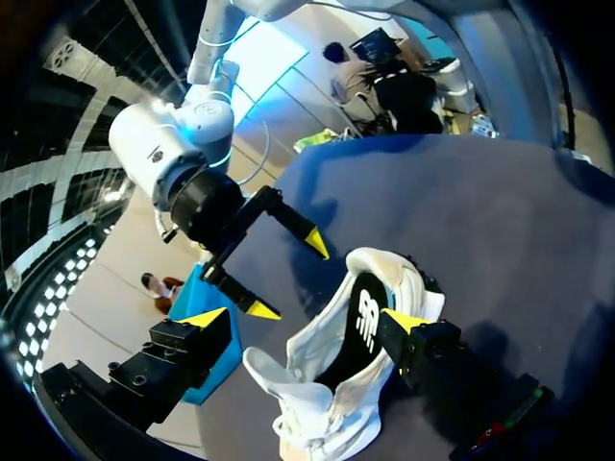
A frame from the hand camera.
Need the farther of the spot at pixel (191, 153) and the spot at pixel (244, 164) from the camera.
The spot at pixel (244, 164).

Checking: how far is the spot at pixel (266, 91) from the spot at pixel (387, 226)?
175.1 centimeters.

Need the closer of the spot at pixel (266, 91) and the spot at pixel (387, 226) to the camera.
The spot at pixel (387, 226).

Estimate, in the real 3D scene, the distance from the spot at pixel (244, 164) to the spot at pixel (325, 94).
113.7 centimeters.

